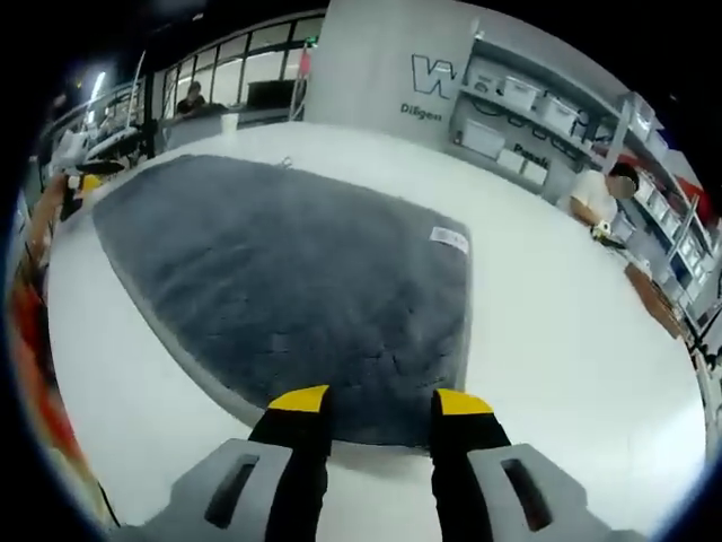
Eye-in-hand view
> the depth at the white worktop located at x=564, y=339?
About 20.1 cm
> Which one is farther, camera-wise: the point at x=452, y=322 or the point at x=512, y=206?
The point at x=512, y=206
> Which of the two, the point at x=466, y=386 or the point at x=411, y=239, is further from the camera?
The point at x=411, y=239
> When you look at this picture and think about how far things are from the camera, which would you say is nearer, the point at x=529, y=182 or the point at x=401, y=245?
The point at x=401, y=245
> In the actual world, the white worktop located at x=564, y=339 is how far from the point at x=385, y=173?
About 43.6 cm
